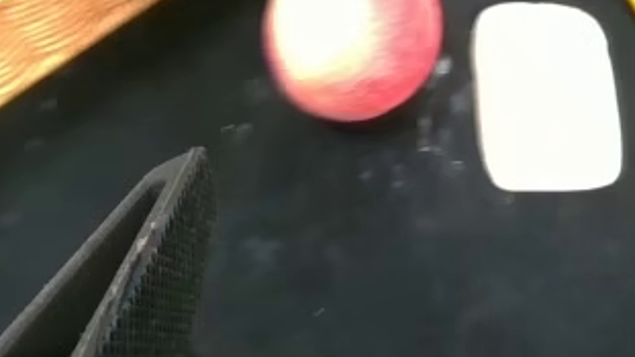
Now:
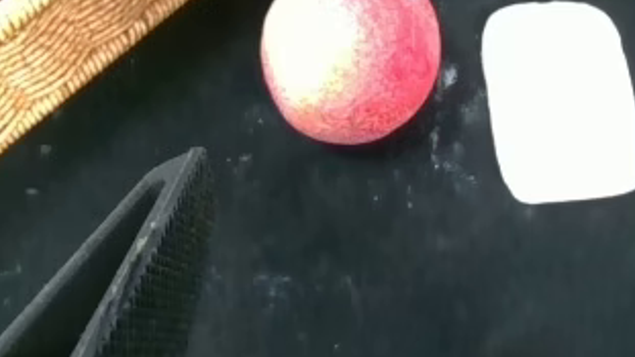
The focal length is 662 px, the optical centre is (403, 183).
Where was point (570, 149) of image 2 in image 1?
[552, 142]
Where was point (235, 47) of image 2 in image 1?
[241, 22]
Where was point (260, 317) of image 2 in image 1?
[247, 279]
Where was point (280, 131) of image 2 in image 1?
[279, 104]
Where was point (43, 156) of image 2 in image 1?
[47, 109]
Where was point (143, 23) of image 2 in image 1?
out of view
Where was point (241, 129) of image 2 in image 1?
[242, 99]
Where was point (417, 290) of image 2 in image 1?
[399, 265]
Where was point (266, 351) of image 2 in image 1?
[251, 313]
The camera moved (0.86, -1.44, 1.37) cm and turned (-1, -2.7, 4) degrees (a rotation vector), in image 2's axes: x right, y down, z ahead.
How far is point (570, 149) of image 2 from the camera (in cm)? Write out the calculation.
Match in image 1: (552, 142)
Lens distortion: small
Corrected for the turn = (552, 142) rotated by (1, 2.7, -4) degrees = (582, 118)
Disparity in y = 118 - 149 = -31 px
Pixels from centre = 118 - 183 = -65 px
Depth = (focal length * move down - pixels from centre * move ahead) / disparity = (662 * (-1.44) - (-65) * 1.37) / (-31) = (-953.28 - (-89.05)) / (-31) = -864.23 / (-31) = 27.9 cm
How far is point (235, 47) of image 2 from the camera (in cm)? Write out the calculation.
Match in image 1: (241, 22)
Lens distortion: small
Corrected for the turn = (241, 22) rotated by (1, 2.7, -4) degrees = (262, 22)
Disparity in x = 262 - 235 = 27 px
Pixels from centre = 262 - 403 = -141 px
Depth = (focal length * move right - pixels from centre * move ahead) / disparity = (662 * 0.86 - (-141) * 1.37) / 27 = (569.32 - (-193.17)) / 27 = 762.49 / 27 = 28.2 cm
